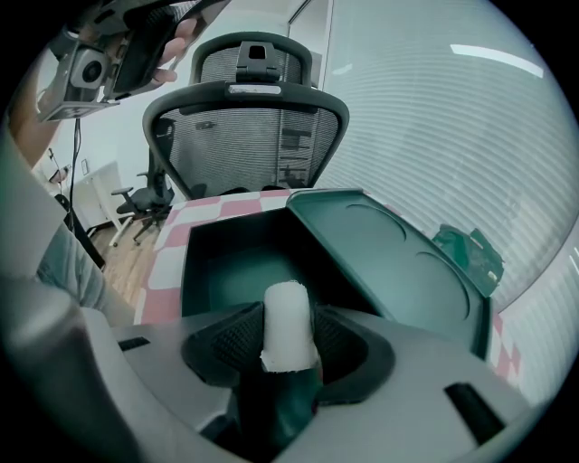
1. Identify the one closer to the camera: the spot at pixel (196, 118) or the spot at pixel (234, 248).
the spot at pixel (234, 248)
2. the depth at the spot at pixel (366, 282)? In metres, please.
around 0.091 metres
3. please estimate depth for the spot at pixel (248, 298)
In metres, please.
around 0.130 metres
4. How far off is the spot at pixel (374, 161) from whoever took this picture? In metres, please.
around 0.432 metres
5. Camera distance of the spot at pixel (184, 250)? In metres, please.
around 0.166 metres
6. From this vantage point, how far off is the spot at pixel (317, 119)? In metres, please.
around 0.291 metres
